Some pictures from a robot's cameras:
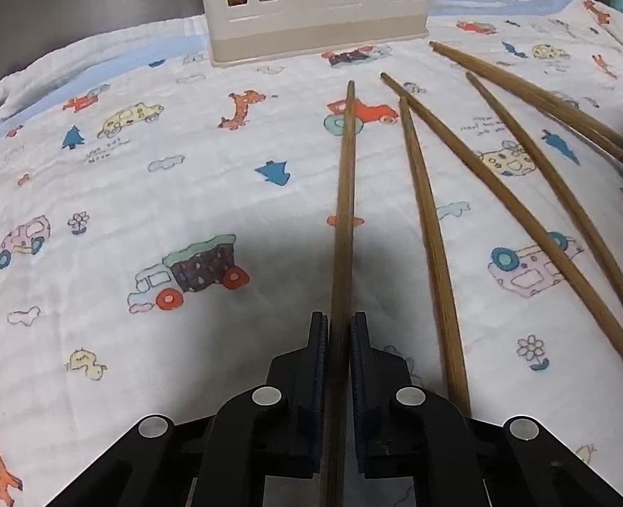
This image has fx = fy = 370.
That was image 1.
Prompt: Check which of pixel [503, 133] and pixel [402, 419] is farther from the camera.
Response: Pixel [503, 133]

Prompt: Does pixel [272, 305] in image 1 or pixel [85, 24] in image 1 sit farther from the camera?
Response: Pixel [85, 24] in image 1

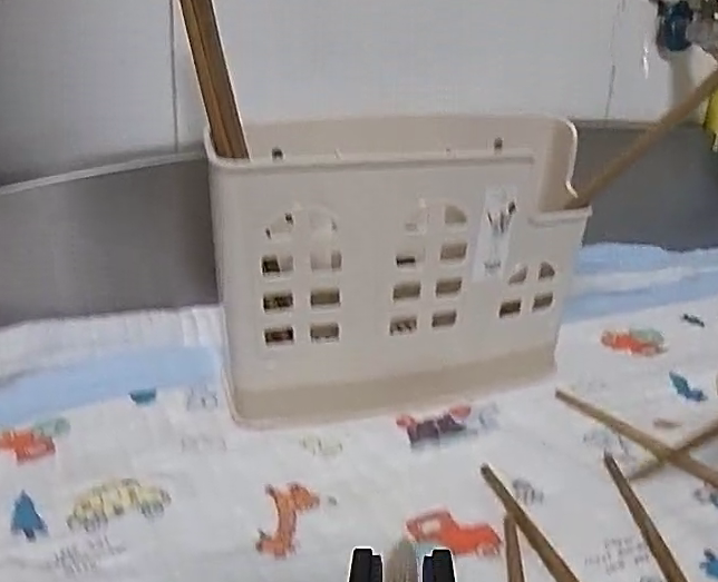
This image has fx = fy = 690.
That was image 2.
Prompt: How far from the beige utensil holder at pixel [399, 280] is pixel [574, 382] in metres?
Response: About 0.139 m

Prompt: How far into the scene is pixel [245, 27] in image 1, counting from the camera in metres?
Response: About 0.230 m

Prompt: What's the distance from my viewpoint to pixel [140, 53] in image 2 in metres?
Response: About 0.373 m

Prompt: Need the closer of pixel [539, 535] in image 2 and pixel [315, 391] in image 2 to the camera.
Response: Pixel [539, 535] in image 2

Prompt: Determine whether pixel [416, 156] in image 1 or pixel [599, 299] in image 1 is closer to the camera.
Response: Pixel [599, 299] in image 1

